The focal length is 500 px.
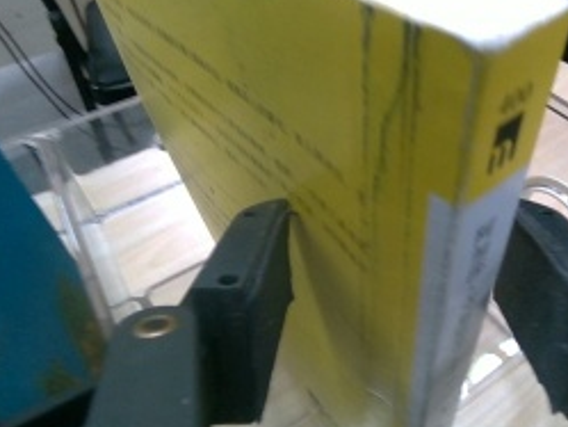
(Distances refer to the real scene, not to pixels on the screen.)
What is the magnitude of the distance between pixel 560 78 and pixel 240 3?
433 mm

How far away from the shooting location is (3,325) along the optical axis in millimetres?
159

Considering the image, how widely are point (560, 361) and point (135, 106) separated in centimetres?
17.0

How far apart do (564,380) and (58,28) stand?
1.028m

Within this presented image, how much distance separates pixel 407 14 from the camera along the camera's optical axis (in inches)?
1.96

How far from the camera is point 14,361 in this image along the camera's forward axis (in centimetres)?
16.0

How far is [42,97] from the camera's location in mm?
1403

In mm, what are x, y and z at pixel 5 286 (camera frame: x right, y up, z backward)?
(-85, -22, -164)

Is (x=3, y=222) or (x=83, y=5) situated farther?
(x=83, y=5)

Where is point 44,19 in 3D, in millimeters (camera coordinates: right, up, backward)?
(-583, 480, -1292)

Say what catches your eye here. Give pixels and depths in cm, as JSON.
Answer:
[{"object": "yellow book", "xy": [320, 149], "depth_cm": 8.0}]

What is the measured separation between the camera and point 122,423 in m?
0.054

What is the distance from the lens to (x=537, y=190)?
0.186m

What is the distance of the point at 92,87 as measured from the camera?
96.4cm

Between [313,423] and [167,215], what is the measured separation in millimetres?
171

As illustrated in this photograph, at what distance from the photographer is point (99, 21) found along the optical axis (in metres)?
1.106
